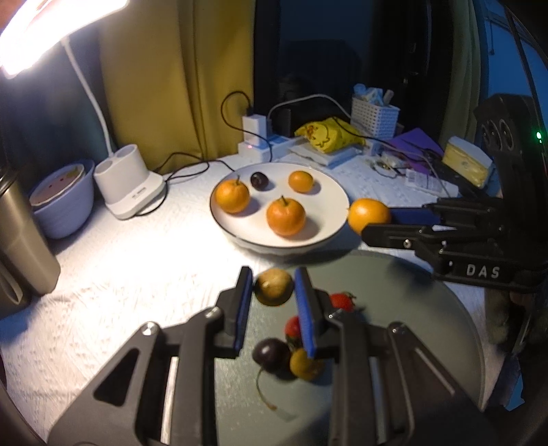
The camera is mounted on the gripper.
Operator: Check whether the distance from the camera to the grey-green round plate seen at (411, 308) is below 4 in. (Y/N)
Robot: N
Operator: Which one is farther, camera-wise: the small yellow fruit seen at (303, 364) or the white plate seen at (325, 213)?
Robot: white plate
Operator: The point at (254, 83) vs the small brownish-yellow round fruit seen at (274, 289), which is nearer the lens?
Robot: small brownish-yellow round fruit seen at (274, 289)
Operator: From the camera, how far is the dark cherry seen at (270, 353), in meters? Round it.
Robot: 0.13
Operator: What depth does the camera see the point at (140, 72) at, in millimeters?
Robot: 210
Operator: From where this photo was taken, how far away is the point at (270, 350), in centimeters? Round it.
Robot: 13
